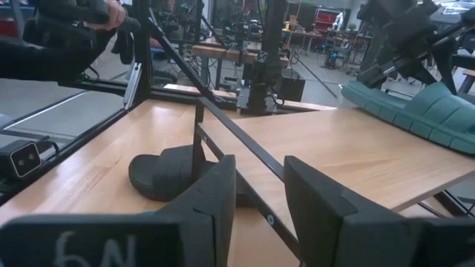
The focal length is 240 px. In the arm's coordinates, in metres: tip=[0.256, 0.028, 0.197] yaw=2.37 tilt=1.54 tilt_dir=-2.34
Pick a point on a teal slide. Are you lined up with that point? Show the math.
Teal slide: at (436, 115)
Where the gripper would land if it went straight down: below the picture
Gap right in the picture: about 0.268 m
Gap up in the picture: about 0.223 m
Picture right, in the arm's axes = (cos(yaw), sin(yaw)) = (cos(2.37), sin(2.37)) = (-0.717, 0.697)
Picture up, in the arm's axes = (-sin(yaw), cos(yaw)) = (-0.697, -0.717)
Move = gap right * picture right + gap up * picture up = 0.268 * (-0.717, 0.697) + 0.223 * (-0.697, -0.717) = (-0.348, 0.027) m
New position = tip + move = (0.256, 0.028) + (-0.348, 0.027) = (-0.092, 0.055) m
Length of the move = sqrt((-0.348)^2 + 0.027^2) = 0.349 m
Lined up (within 0.02 m)? 0.349 >= 0.02, so no
